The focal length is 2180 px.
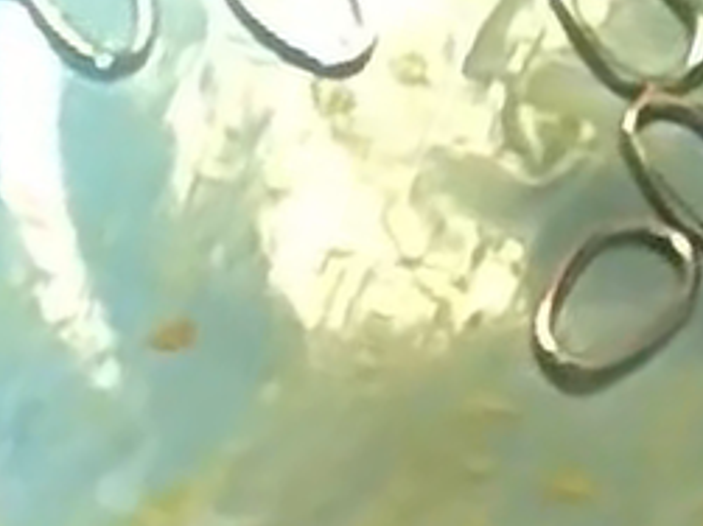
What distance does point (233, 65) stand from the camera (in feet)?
1.116

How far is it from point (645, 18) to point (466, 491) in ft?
0.266

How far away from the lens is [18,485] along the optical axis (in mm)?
318

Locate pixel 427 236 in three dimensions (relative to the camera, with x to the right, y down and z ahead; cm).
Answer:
(1.1, -0.4, 32.8)

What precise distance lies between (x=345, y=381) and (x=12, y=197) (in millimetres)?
59

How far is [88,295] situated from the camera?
32.6 centimetres

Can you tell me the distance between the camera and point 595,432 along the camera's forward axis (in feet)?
1.050

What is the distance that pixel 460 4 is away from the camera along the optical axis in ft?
1.128

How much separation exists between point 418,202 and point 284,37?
0.117ft

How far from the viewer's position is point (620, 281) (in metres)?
0.326

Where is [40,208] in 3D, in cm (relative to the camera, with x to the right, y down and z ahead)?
(-4.7, -0.8, 33.1)

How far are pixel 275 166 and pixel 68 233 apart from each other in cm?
3.3

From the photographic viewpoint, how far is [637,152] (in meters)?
0.333

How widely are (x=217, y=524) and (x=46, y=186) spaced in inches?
2.33

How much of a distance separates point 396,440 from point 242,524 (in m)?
0.026

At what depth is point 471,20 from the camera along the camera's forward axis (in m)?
0.343

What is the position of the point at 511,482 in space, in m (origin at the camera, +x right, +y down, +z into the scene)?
(0.023, 0.032, 0.318)

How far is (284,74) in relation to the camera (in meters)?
0.340
